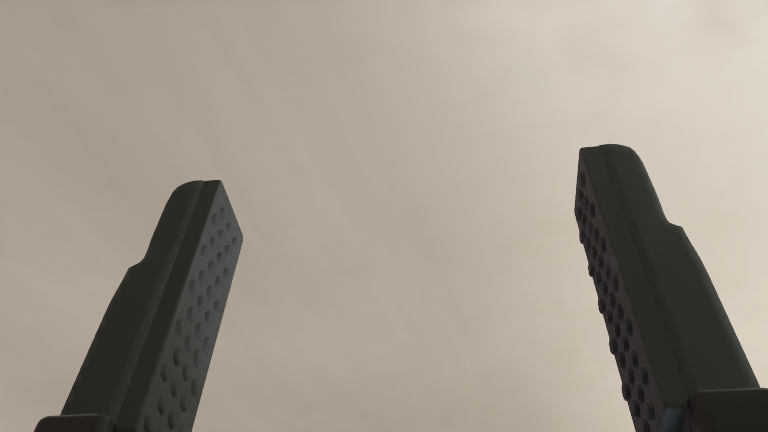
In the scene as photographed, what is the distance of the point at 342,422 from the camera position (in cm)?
48.6

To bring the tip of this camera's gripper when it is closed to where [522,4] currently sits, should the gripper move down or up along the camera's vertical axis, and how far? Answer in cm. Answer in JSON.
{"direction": "up", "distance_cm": 8.2}

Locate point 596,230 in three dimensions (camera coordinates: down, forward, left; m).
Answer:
(0.002, 0.110, -0.036)

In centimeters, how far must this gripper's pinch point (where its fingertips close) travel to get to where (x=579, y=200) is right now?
3.5

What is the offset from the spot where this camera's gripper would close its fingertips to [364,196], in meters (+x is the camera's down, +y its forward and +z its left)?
(-0.006, 0.204, 0.013)

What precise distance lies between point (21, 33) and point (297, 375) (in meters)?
0.270

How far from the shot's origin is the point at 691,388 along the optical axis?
81 mm

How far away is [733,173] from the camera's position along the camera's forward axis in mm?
317

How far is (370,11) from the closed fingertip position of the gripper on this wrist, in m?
0.158

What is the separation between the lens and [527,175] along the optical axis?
32.2cm

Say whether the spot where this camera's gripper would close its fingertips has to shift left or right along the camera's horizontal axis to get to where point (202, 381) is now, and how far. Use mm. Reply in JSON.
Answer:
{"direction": "left", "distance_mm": 35}

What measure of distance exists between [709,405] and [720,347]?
0.010 metres

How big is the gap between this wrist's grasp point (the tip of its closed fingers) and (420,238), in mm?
225

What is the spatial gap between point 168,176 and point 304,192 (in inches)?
2.73

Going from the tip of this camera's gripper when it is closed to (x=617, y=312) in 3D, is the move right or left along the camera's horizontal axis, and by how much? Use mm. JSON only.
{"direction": "right", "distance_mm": 32}

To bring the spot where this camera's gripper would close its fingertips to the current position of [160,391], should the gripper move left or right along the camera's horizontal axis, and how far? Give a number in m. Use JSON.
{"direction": "left", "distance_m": 0.036}

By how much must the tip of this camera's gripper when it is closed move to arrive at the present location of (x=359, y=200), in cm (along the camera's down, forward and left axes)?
(-0.4, 20.6, 1.6)

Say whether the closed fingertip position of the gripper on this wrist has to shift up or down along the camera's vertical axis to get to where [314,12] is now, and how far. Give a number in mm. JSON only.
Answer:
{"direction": "up", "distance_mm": 80}

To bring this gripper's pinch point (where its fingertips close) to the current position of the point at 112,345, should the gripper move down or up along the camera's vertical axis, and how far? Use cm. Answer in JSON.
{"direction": "down", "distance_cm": 2.4}

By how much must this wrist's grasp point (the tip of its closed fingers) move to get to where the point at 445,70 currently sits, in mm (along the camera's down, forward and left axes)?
(-60, 154, -24)
